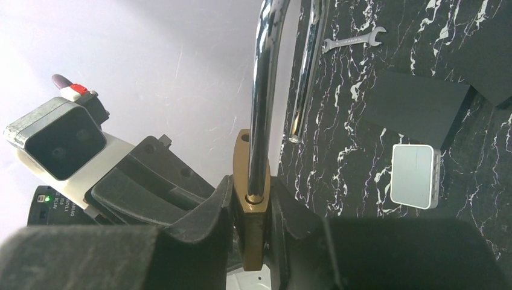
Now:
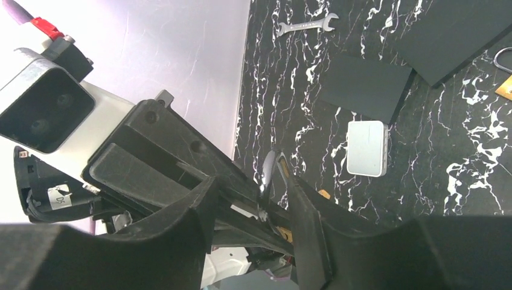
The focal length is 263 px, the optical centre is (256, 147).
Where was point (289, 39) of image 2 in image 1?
[334, 55]
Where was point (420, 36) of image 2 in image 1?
[481, 48]
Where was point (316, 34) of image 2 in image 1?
[362, 50]
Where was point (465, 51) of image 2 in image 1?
out of view
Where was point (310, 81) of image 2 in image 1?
[355, 99]
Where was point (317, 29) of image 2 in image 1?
[363, 44]
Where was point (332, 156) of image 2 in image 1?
[376, 181]
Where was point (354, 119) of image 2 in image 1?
[400, 142]
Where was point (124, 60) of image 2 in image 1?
[177, 81]
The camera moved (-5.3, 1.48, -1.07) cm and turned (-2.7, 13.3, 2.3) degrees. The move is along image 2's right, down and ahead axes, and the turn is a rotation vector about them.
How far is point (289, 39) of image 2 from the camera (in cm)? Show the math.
Match in image 1: (334, 55)
Lens distortion: small
Without the rotation = (334, 55) rotated by (2.7, -13.3, -2.3) degrees = (268, 43)
Shift in x = 268 - 289 = -21 px
Pixels from centre = 268 - 256 = 12 px
Depth = (focal length * move right - pixels from centre * move ahead) / shift = (263 * (-5.3) - 12 * (-1.07)) / (-21) = (-1393.9 - (-12.84)) / (-21) = -1381.06 / (-21) = 65.8 cm
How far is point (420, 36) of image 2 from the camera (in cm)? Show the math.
Match in image 1: (481, 48)
Lens distortion: small
Without the rotation = (481, 48) rotated by (2.7, -13.3, -2.3) degrees = (391, 42)
Shift in x = 391 - 420 = -29 px
Pixels from centre = 391 - 256 = 135 px
Depth = (focal length * move right - pixels from centre * move ahead) / shift = (263 * (-5.3) - 135 * (-1.07)) / (-29) = (-1393.9 - (-144.45)) / (-29) = -1249.45 / (-29) = 43.1 cm
